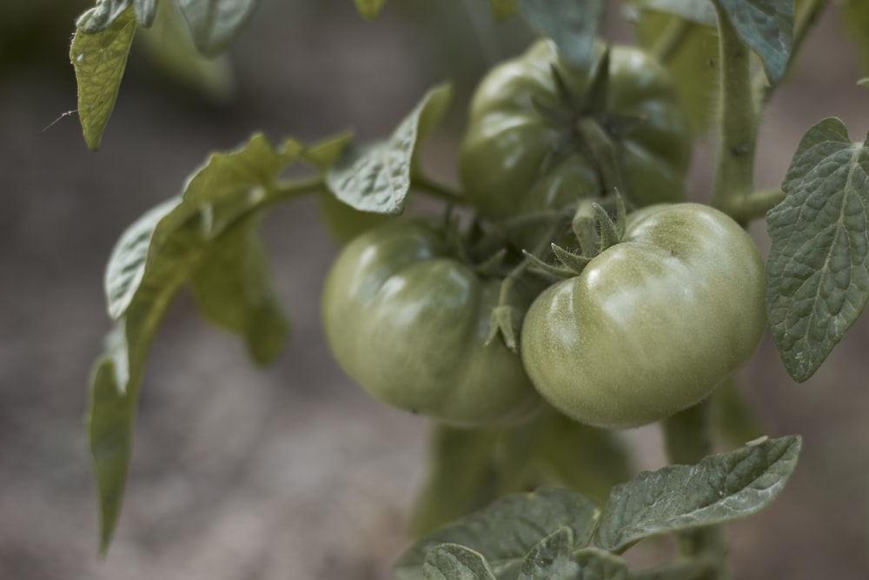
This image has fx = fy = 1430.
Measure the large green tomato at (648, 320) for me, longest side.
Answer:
Roughly 67 millimetres at its longest.
